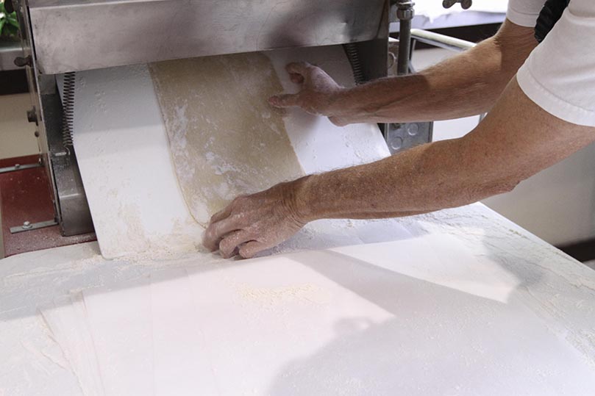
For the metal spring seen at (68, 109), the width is 2 cm.
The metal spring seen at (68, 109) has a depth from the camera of 172 cm.
